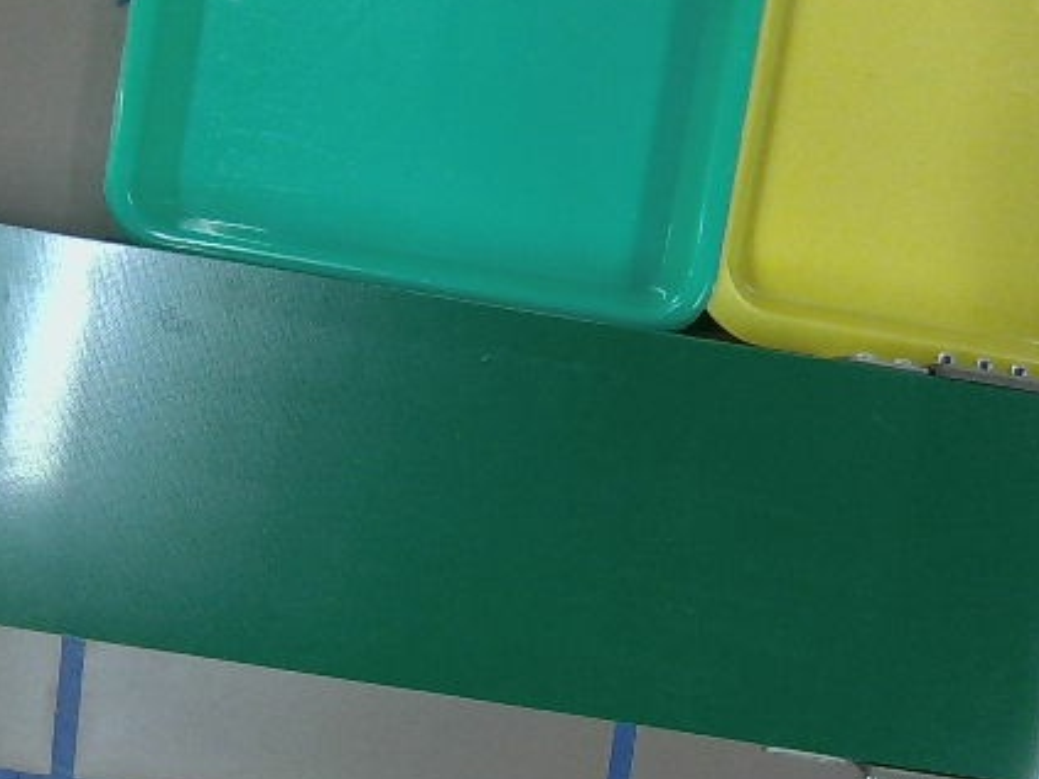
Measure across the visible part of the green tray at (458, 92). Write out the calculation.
Actual size ≈ 24.9 cm
Opposite edges: (132, 18), (743, 113)
Size in pixels = √((743 - 132)² + (113 - 18)²) = 618 px
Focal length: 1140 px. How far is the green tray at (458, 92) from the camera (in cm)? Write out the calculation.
Distance = focal length · actual size / size in pixels = 1140 · 24.9 / 618 = 45.9 cm
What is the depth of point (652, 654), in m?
0.43
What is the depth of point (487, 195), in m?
0.49
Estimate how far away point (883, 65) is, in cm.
48.8
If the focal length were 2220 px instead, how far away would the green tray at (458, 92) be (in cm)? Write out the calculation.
Distance = focal length · actual size / size in pixels = 2220 · 24.9 / 618 = 89.4 cm
